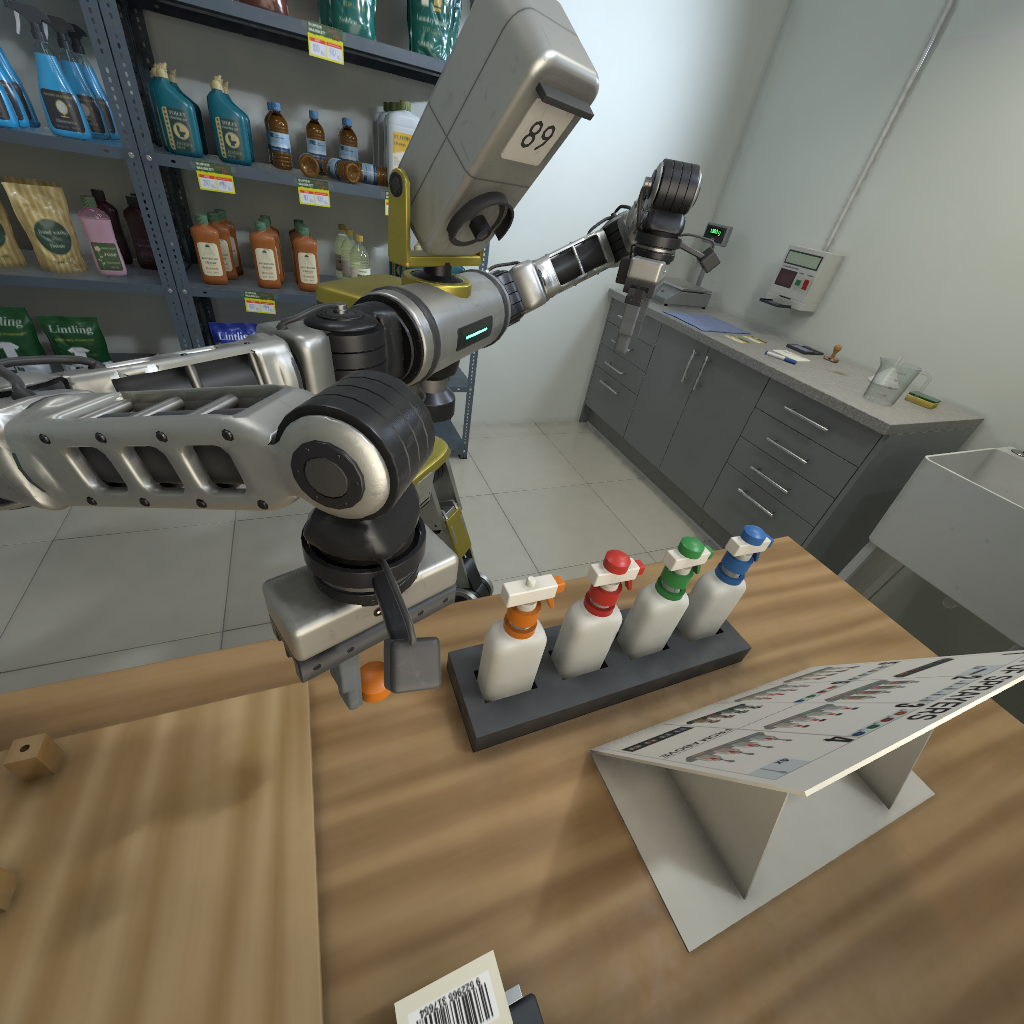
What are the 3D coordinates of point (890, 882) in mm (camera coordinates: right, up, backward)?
(421, -412, -492)

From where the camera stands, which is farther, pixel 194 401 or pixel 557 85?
pixel 557 85

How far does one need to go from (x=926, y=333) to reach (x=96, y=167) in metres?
3.36

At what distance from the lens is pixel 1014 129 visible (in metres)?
1.57

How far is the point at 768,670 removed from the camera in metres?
0.70

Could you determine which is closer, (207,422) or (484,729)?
(207,422)

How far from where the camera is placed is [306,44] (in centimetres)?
167.7

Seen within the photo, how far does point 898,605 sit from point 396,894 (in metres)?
2.51

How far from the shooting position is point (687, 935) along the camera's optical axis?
427 mm

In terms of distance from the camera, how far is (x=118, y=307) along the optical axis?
1948mm

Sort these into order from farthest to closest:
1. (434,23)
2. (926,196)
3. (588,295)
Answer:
(588,295) → (926,196) → (434,23)

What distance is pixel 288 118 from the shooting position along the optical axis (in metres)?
1.79

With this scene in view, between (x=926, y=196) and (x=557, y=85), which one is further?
(x=926, y=196)

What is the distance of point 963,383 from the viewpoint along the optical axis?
1764 millimetres

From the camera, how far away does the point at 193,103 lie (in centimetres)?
160.9

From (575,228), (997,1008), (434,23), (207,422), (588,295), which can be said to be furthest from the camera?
(588,295)

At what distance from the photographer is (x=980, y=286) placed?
1.69 metres

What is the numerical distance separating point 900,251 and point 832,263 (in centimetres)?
24.9

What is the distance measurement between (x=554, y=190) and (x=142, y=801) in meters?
2.77

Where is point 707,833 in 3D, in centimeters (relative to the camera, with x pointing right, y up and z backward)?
(21.8, -35.9, -49.5)

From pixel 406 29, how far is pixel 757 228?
1953 mm

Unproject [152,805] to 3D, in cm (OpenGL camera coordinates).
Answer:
(-35.5, -29.0, -43.7)

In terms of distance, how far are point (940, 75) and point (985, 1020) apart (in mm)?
2817
